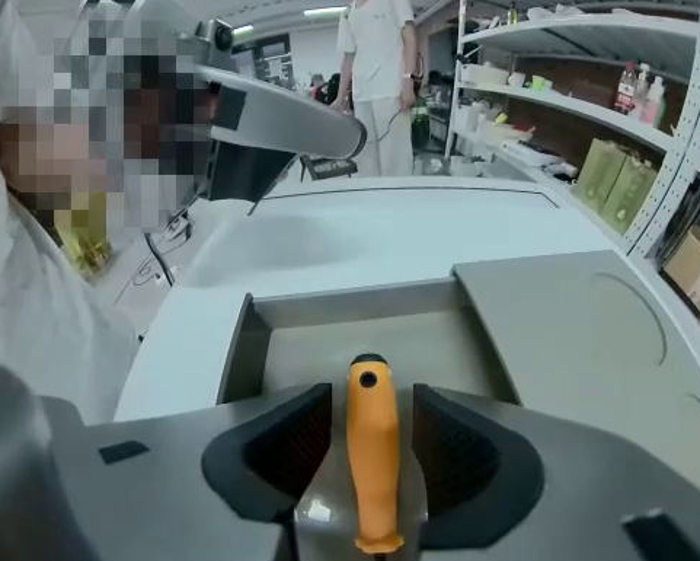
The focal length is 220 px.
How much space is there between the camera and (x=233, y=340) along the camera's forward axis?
0.115m

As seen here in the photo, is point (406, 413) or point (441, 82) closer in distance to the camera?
point (406, 413)

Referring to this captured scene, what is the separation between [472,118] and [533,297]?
208.4cm

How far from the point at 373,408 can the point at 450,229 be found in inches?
8.72

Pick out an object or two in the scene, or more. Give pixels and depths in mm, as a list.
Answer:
- screwdriver (371,458): 82 mm

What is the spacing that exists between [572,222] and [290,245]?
1.368 ft

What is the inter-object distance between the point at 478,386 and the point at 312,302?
117 millimetres

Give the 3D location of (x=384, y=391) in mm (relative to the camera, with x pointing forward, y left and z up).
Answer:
(101, -16, -55)

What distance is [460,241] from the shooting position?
0.736 ft

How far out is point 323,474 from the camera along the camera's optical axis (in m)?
0.094

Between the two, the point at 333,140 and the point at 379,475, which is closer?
the point at 379,475

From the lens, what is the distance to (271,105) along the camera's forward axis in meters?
0.086

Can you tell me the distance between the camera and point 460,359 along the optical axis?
12.8 centimetres

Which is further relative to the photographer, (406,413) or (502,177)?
(502,177)

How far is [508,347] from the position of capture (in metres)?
0.087

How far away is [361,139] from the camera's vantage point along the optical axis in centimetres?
11.1

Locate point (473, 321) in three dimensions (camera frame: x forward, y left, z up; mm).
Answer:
(144, -90, -30)

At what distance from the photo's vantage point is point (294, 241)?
24.7cm
